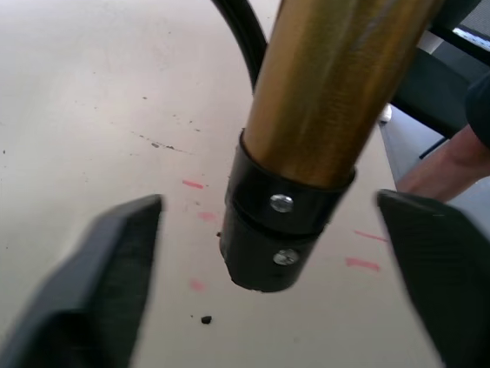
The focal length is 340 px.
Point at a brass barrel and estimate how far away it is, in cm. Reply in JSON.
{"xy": [353, 19], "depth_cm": 6.6}
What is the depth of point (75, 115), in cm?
17.7
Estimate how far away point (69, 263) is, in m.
0.064
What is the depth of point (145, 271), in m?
0.084
